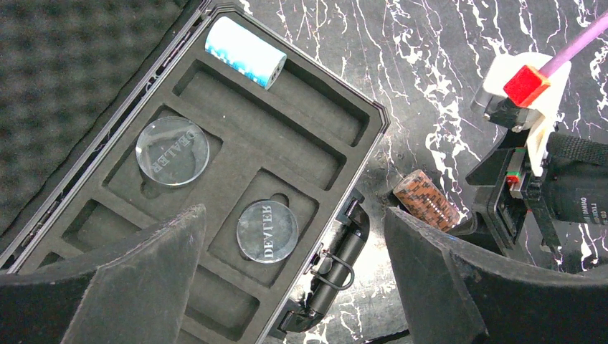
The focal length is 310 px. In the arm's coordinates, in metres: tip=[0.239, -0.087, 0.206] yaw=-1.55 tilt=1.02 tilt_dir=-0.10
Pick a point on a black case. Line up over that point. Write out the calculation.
Black case: pixel (294, 134)
Going straight down, the gripper lands at: (266, 214)
Gap right in the image ≈ 0.028 m
Gap up in the image ≈ 0.081 m
Image right, in the arm's axes = (cos(yaw), sin(yaw)) = (cos(-1.55), sin(-1.55)) = (0.021, -1.000)
Image up, in the arm's axes = (-sin(yaw), cos(yaw)) = (1.000, 0.021)
Move = gap right * image right + gap up * image up = 0.028 * (0.021, -1.000) + 0.081 * (1.000, 0.021) = (0.082, -0.026) m
Goal = tip + move = (0.239, -0.087) + (0.082, -0.026) = (0.321, -0.113) m
Length of the move = sqrt(0.082^2 + (-0.026)^2) = 0.086 m
Lined up before the move (within 0.02 m)? 0.086 >= 0.02, so no
